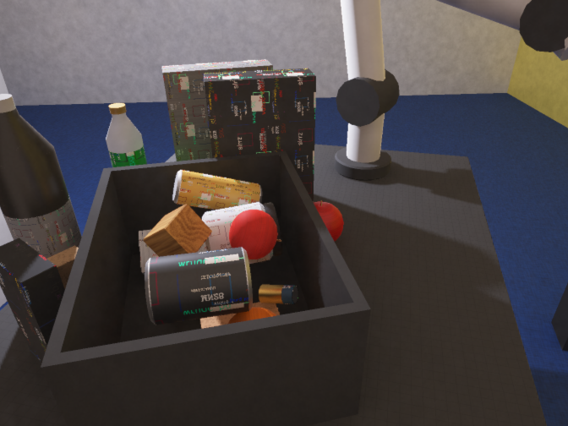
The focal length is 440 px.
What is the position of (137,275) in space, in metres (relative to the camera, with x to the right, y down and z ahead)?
(-0.246, 0.106, 0.740)

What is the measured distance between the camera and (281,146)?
760 mm

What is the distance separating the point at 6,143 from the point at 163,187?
231 mm

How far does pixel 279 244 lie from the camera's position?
624mm

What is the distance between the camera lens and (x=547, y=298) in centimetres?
175.2

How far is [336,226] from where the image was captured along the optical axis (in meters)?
0.771

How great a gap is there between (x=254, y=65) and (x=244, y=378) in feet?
2.006

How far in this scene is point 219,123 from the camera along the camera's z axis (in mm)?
720

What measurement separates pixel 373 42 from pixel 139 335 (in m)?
0.717

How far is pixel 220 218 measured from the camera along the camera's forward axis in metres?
0.617

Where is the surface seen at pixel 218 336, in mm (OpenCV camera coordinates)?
(-60, 114, 404)

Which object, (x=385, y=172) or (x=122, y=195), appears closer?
(x=122, y=195)

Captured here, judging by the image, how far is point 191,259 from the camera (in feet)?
1.564

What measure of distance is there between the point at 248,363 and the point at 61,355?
167 millimetres

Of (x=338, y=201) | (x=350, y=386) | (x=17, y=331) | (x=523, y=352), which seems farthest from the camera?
(x=338, y=201)

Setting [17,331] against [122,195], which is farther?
[122,195]

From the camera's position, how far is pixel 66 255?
64.1cm
